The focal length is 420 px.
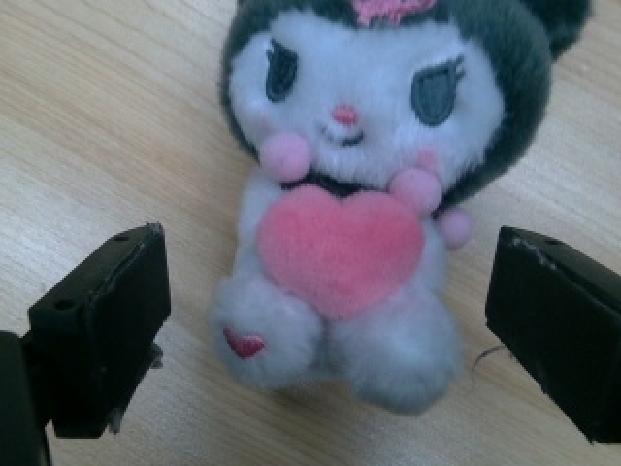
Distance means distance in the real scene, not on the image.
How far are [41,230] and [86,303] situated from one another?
7.5 centimetres

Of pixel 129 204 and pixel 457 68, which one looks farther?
pixel 129 204

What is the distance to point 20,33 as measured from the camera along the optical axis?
0.123 m

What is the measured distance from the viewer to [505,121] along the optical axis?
8.4cm

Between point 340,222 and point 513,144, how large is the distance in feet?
0.135

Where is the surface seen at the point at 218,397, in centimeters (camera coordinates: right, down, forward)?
(-2.8, 4.9, 12.5)

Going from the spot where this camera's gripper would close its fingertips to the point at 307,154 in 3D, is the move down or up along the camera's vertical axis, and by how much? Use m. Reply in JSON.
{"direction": "up", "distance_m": 0.022}

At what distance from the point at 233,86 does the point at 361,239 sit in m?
0.044

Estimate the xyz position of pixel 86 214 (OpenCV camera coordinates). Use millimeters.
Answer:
(-67, -6, 123)

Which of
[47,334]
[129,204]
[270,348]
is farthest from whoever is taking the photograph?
[129,204]

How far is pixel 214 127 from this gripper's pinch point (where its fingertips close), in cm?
5.2

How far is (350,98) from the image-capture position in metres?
0.081

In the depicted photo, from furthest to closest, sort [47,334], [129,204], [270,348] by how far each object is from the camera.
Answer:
[129,204]
[270,348]
[47,334]

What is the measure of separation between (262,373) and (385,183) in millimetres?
46

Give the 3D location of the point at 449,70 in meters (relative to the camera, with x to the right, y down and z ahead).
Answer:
(0.025, -0.030, 0.078)

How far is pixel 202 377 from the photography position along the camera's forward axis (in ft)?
0.410

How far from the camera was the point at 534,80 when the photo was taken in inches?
3.34

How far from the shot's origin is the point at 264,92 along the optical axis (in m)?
0.087

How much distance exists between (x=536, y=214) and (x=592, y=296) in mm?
67

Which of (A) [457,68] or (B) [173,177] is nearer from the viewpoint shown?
(A) [457,68]

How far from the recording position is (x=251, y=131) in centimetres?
9.0

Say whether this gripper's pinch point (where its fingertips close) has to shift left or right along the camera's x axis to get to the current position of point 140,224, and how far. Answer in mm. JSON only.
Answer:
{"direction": "left", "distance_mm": 55}

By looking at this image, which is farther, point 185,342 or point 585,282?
point 185,342

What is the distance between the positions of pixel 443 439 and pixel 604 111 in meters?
0.112

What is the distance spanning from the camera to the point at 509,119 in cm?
8.4

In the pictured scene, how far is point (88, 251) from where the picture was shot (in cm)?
12.3

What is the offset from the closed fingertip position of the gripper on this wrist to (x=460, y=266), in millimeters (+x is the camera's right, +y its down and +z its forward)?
(42, 4, 17)
